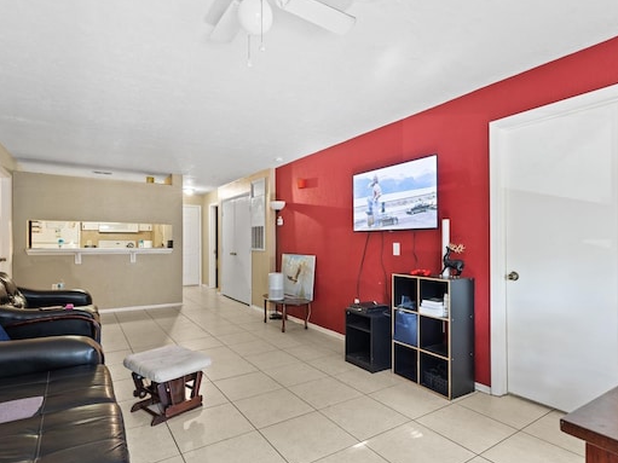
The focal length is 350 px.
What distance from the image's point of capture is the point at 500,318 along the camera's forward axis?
2.82m

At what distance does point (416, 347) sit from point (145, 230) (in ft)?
19.8

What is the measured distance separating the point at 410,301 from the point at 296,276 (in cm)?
228

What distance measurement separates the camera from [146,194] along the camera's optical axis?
21.7 ft

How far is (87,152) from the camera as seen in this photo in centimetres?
512

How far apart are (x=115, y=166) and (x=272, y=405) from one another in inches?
204

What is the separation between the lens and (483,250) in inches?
115

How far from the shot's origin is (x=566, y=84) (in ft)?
8.19

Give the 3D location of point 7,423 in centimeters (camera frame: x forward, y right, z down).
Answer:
(147, -129, 82)

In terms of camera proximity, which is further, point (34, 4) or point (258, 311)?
point (258, 311)

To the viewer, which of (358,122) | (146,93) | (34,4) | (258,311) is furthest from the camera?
(258,311)

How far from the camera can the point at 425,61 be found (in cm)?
254

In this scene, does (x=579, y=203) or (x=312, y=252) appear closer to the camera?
(x=579, y=203)

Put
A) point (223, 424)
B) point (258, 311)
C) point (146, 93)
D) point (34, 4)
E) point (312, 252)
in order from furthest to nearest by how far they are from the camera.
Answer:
point (258, 311)
point (312, 252)
point (146, 93)
point (223, 424)
point (34, 4)

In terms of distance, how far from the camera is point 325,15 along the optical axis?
5.95 feet

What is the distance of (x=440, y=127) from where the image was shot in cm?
332

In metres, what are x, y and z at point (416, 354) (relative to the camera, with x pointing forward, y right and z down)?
(3.30, 1.02, 1.17)

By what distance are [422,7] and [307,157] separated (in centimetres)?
334

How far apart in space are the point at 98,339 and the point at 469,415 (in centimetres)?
320

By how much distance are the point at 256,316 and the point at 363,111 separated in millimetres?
3733

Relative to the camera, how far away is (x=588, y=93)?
2369 millimetres

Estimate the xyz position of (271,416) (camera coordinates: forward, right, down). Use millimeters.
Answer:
(2490, -271, 1338)
